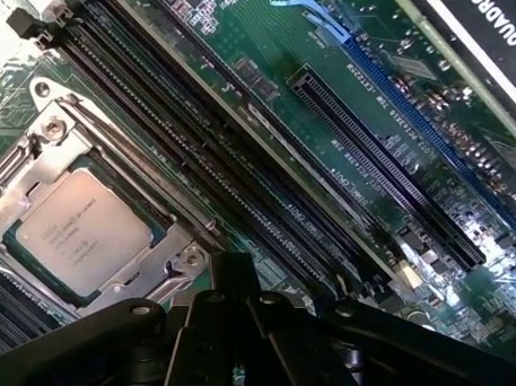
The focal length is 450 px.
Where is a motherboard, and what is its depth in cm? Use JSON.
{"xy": [192, 15], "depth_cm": 14.7}
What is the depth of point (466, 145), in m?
0.112
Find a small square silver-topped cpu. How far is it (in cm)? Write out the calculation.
Pixel: (85, 235)
Edge pixels: (47, 197), (118, 269)
Size in the image = sqrt((118 - 47)^2 + (269 - 197)^2) = 101 px
True size: about 3.8 cm
Depth = focal length * true size / size in the image = 450 * 3.8 / 101 = 16.9 cm
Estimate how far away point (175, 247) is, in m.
0.163
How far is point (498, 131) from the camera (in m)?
0.082
